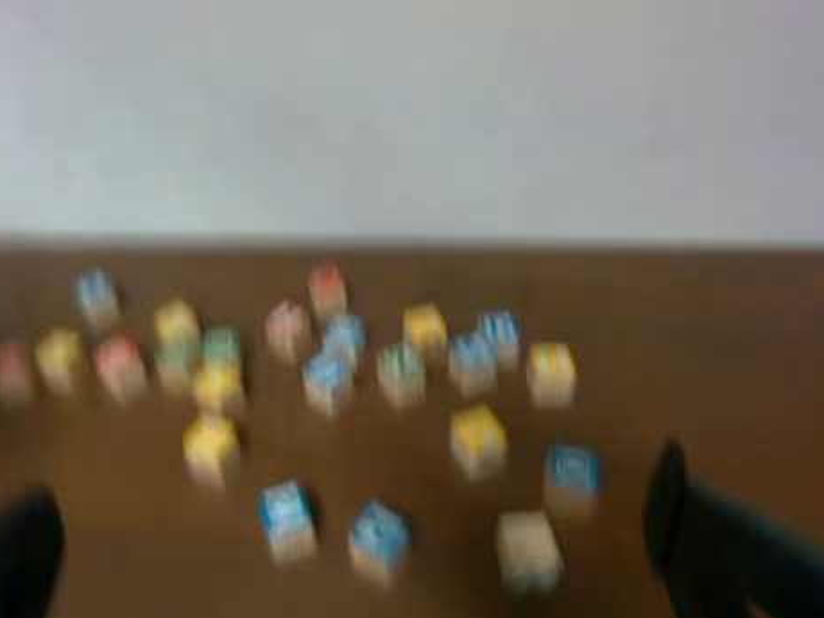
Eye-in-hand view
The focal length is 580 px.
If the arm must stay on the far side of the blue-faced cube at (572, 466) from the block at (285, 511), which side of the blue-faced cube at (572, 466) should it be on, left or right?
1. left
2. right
2.
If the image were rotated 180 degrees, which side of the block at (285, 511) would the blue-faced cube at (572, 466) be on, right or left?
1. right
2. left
2.
